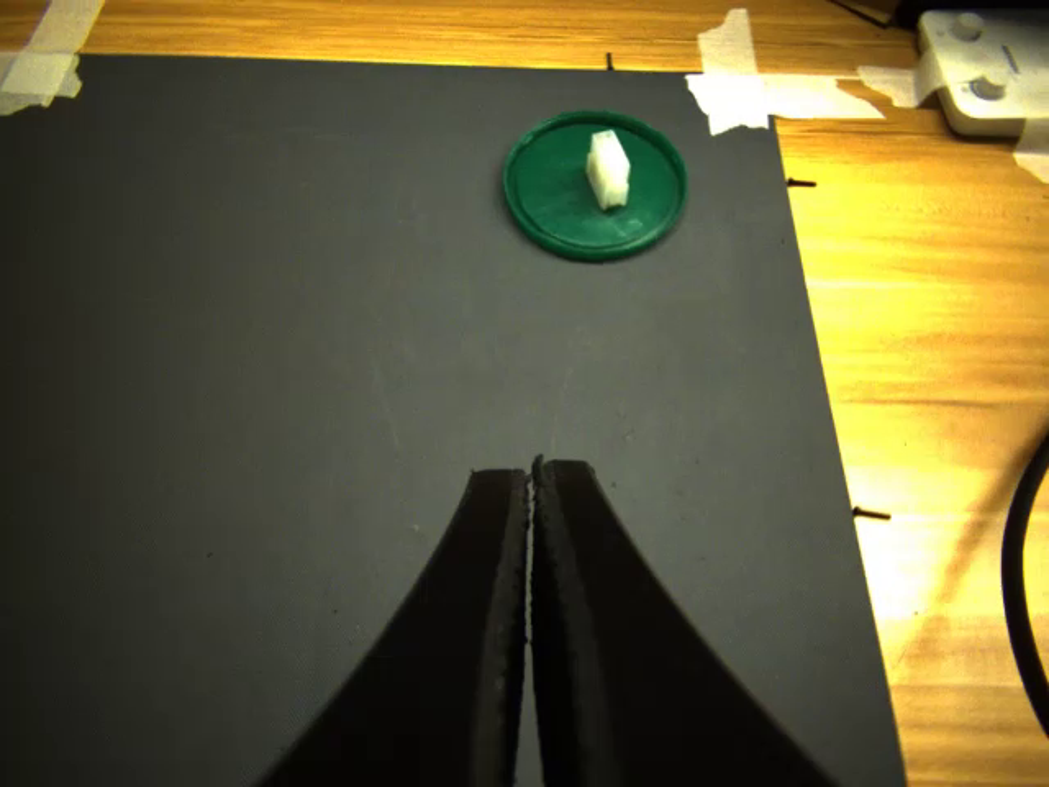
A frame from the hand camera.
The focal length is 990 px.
The range from the camera to the lid is 0.400 metres.
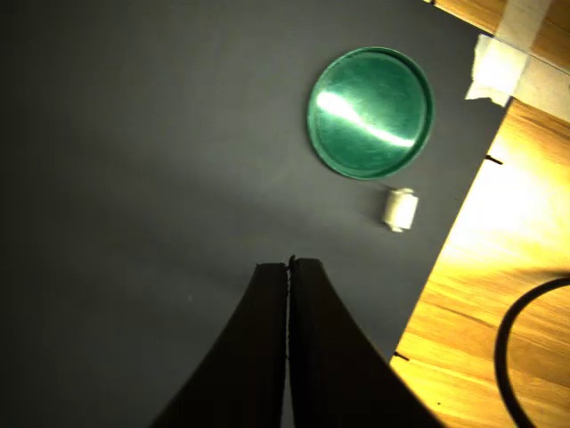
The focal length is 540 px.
The range from the camera to the white terminal is 0.326 metres.
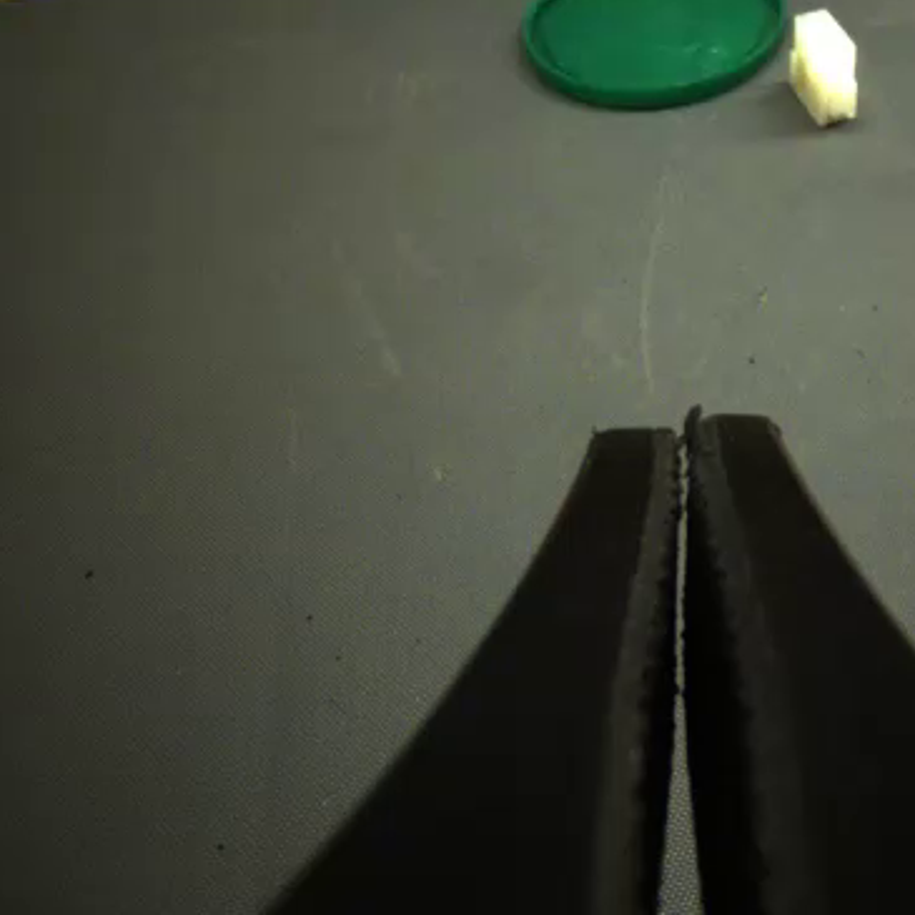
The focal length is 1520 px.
The range from the camera to the flat round green lid is 0.428 metres.
